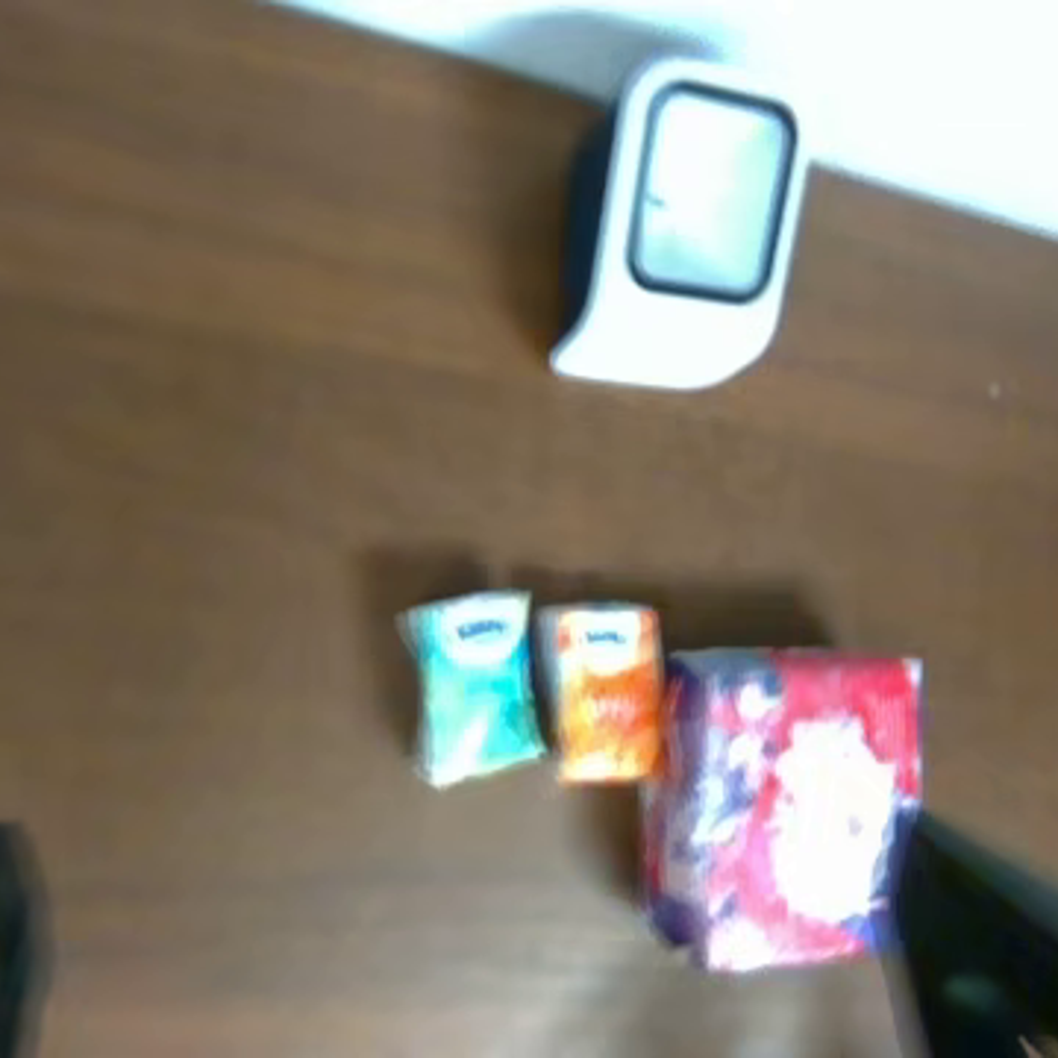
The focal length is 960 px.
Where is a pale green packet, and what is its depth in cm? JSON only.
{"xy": [468, 633], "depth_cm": 39.6}
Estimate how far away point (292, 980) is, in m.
0.398
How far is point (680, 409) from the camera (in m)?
0.476
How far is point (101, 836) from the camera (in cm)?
37.8
